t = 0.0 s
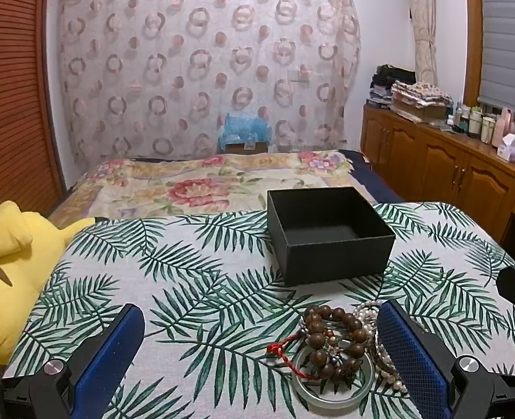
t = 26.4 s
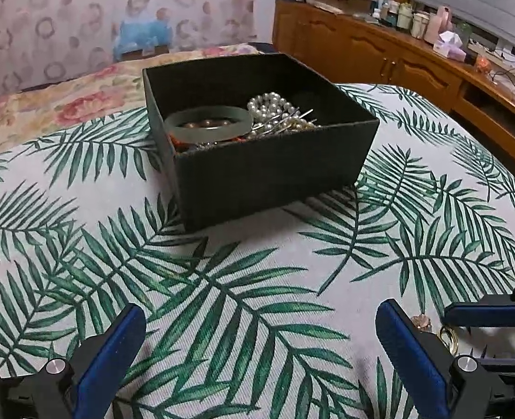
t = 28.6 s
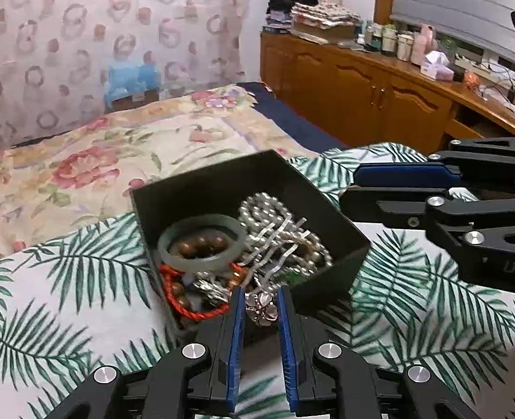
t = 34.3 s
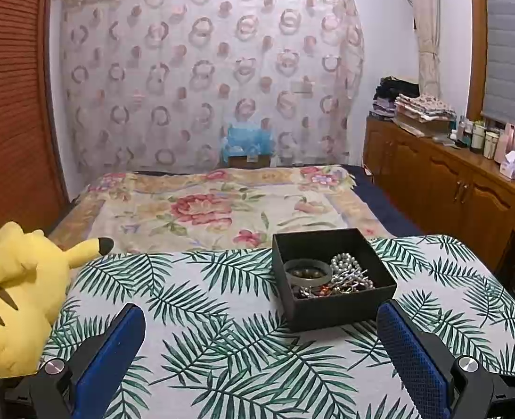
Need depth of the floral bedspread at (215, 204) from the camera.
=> 4.1 feet
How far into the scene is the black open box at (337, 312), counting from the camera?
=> 1.0 feet
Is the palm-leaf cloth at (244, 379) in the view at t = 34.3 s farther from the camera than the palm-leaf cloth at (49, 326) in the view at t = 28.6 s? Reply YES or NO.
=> YES
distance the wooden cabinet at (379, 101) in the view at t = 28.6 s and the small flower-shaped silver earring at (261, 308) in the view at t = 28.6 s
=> 4.7 feet
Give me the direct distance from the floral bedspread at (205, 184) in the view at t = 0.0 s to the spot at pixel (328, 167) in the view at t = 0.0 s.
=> 2.1 feet
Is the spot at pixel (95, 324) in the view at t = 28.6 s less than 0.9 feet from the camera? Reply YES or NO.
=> YES
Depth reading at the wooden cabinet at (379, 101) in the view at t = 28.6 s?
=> 4.2 feet
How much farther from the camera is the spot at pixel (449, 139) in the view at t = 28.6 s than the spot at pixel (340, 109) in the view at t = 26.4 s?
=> 2.8 feet
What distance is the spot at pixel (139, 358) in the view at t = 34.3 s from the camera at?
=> 0.9 feet
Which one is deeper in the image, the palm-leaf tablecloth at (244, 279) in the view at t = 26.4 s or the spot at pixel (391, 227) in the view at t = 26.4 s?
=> The spot at pixel (391, 227) in the view at t = 26.4 s
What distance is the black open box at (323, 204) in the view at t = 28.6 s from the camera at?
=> 0.7 feet
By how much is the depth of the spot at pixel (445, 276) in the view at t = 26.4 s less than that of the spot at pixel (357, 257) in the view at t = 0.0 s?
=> 0.5 feet
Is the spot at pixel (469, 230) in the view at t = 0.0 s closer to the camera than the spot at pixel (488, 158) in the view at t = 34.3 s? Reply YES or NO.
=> YES
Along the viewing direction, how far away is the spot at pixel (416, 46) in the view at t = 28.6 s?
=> 3.9 feet
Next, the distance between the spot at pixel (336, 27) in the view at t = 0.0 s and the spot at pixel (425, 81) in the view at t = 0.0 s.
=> 2.6 feet
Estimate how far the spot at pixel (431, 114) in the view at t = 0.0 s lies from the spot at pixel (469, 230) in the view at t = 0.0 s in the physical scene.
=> 5.0 feet
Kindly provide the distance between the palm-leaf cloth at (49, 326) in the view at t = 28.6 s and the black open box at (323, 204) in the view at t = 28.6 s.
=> 0.8 feet
